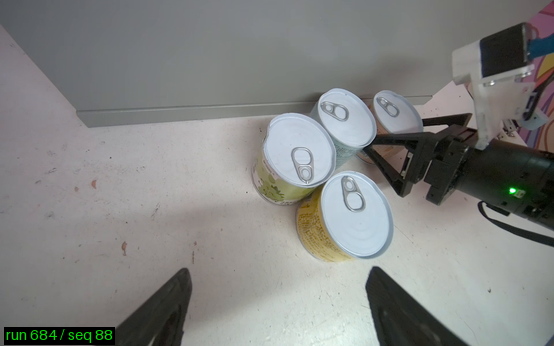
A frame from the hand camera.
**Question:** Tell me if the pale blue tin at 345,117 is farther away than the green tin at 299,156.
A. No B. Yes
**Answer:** B.

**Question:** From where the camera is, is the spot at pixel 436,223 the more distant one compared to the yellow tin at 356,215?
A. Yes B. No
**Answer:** A.

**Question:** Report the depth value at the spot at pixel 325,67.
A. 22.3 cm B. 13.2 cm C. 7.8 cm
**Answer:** A.

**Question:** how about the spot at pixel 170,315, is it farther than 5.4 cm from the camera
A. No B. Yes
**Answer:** B.

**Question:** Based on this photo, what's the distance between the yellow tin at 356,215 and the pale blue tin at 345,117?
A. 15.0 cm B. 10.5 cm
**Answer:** B.

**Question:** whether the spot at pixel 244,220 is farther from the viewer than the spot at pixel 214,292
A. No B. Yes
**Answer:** B.

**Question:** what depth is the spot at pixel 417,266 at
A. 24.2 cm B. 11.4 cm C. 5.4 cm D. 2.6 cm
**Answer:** A.

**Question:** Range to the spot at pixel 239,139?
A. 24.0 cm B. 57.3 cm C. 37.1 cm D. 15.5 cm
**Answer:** A.

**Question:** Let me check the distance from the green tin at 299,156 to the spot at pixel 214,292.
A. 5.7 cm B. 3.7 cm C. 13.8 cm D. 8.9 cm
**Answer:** C.

